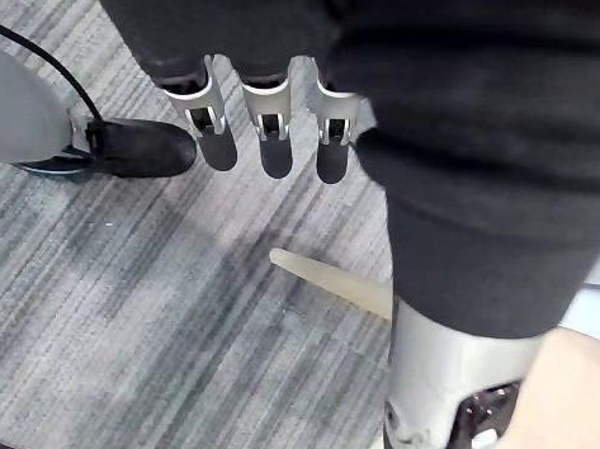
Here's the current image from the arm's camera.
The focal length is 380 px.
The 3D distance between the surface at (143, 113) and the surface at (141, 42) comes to 48.7 centimeters.
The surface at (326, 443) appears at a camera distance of 56.9 centimeters.
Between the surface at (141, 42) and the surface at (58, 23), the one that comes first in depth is the surface at (141, 42).
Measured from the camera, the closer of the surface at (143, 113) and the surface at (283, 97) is the surface at (283, 97).
